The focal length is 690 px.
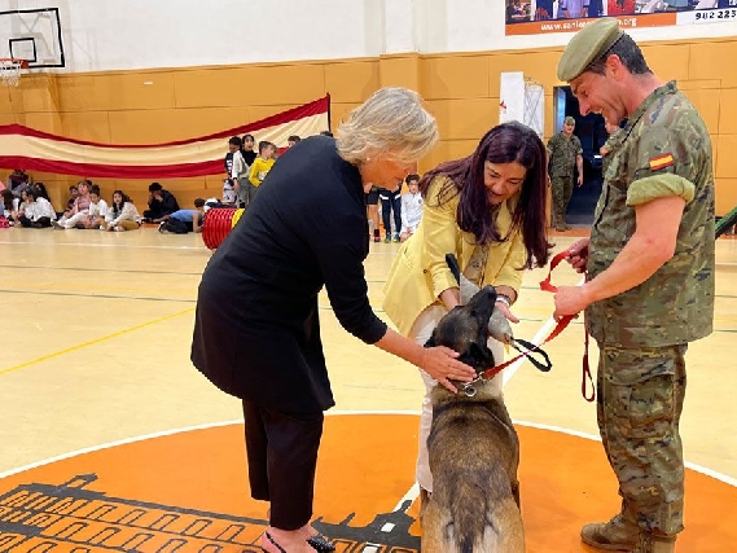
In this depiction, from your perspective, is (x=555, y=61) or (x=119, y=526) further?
(x=555, y=61)

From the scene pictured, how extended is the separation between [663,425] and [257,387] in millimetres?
1395

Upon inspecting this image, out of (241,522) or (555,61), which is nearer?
(241,522)

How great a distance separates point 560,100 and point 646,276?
11732 millimetres

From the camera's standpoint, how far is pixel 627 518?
8.79ft

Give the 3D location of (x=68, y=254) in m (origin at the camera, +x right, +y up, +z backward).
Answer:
(-4.86, 0.36, -11.16)

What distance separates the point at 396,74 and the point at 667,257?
11.7 meters

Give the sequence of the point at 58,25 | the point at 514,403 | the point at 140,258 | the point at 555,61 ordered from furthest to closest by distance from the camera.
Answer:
1. the point at 58,25
2. the point at 555,61
3. the point at 140,258
4. the point at 514,403

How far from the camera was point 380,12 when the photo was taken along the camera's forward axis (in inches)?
522

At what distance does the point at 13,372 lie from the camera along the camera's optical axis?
512cm

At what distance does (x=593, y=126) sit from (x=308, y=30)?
6639mm

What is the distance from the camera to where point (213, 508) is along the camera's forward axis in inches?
123

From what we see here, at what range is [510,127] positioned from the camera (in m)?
2.60

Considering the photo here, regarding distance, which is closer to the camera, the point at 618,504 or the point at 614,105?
the point at 614,105

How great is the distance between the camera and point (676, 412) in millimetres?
2415

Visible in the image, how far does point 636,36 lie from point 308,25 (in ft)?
20.4

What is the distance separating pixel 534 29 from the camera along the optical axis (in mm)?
12743

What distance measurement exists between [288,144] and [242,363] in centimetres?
1137

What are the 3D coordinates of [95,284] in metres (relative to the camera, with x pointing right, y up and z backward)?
(-3.39, -0.10, -8.57)

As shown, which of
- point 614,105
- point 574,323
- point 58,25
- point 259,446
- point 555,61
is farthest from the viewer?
point 58,25

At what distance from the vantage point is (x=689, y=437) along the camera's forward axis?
378 centimetres

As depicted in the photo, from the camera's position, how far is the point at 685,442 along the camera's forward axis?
371 cm

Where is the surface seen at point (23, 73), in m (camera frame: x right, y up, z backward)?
(-7.84, 4.63, -15.70)
